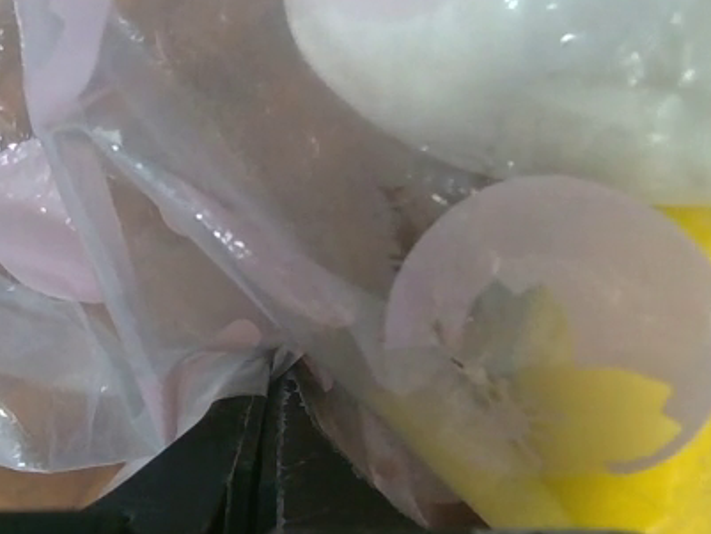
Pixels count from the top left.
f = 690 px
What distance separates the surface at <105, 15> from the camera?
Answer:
Roughly 10.7 cm from the viewpoint.
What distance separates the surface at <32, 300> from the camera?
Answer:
Roughly 14.5 cm from the viewpoint.
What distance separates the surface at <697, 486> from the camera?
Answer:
Roughly 9.7 cm from the viewpoint.
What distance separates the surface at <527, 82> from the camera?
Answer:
Roughly 9.2 cm from the viewpoint.
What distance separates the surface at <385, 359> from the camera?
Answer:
Roughly 10.8 cm from the viewpoint.
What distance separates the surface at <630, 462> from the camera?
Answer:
Roughly 9.7 cm from the viewpoint.
